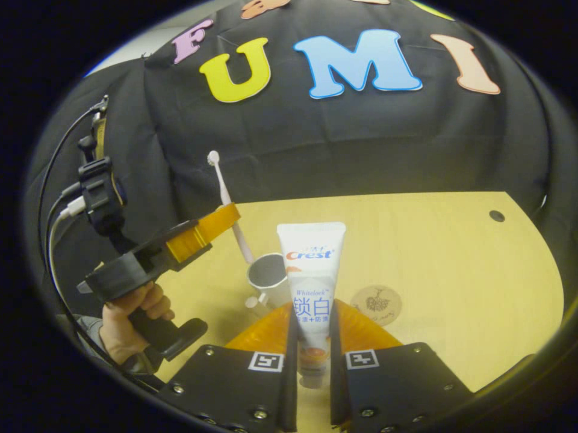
Tell which is farther away: the surface at <246, 127> or the cup at <267, 273>. Reply in plain English.
=> In this photo, of the surface at <246, 127> and the cup at <267, 273>, the more distant one is the surface at <246, 127>.
Tell which is farther away: the toothpaste tube at <311, 270> or the round coaster at <376, 302>. Reply in plain English.
=> In this photo, of the toothpaste tube at <311, 270> and the round coaster at <376, 302>, the more distant one is the round coaster.
Tell which is farther away: the surface at <420, 94> or the wooden desktop at <468, 270>. Reply in plain English.
=> In this photo, of the surface at <420, 94> and the wooden desktop at <468, 270>, the more distant one is the surface at <420, 94>.
Tell which is farther away: the surface at <429, 138> or the surface at <255, 127>. Reply in plain English.
=> In this photo, of the surface at <429, 138> and the surface at <255, 127>, the more distant one is the surface at <255, 127>.
Tell which is farther away: the surface at <304, 315> or the surface at <338, 91>. Reply in plain English.
=> In this photo, of the surface at <304, 315> and the surface at <338, 91>, the more distant one is the surface at <338, 91>.
Depth to the surface at <274, 270>, please. Measure in inches. Reply in plain English.
=> Measured from the camera, the surface at <274, 270> is 12.7 inches away.
In three-dimensional space, how far apart are the toothpaste tube at <311, 270> and the round coaster at <376, 302> in inches? Reply in plain English.
=> From the toothpaste tube at <311, 270> to the round coaster at <376, 302> it is 9.9 inches.
